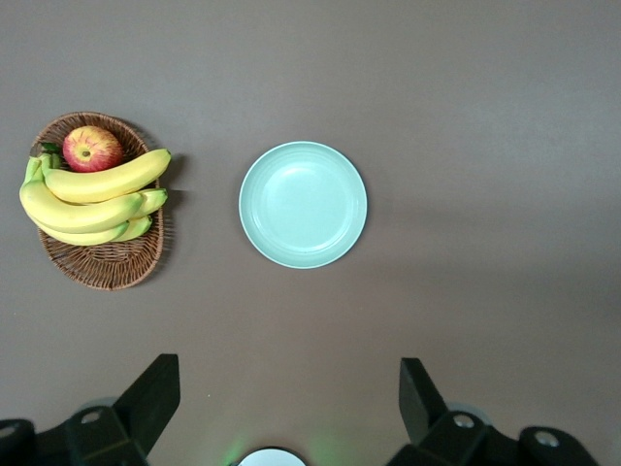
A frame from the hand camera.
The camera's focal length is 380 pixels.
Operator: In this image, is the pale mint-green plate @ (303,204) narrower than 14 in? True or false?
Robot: True.
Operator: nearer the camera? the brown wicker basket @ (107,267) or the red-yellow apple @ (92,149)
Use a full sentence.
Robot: For the brown wicker basket @ (107,267) versus the red-yellow apple @ (92,149), closer to the camera is the red-yellow apple.
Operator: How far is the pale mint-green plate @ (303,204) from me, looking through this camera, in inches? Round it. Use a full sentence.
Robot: Relative to the camera, the pale mint-green plate @ (303,204) sits at a depth of 24 in.
